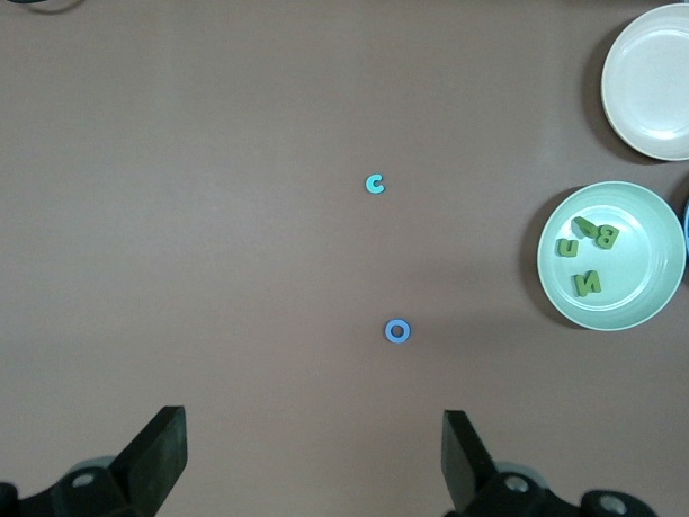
What's the camera's distance to point (634, 217) (cm)?
59.2

What's the depth to point (92, 360) (cm)?
59.8

Along the viewing direction, how far away is point (134, 34) (cm)?
58.3

